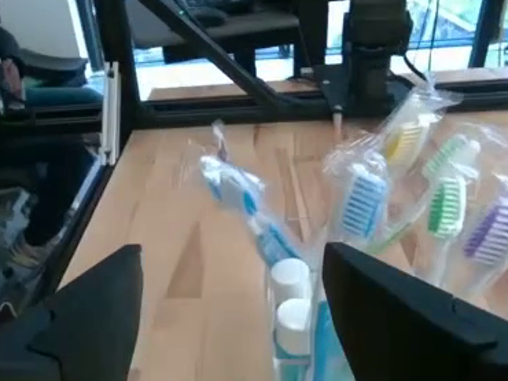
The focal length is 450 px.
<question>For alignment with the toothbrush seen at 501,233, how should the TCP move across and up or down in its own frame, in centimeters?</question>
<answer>10.4 to the right, 2.0 down</answer>
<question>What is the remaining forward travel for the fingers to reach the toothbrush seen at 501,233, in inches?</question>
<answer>2.1</answer>
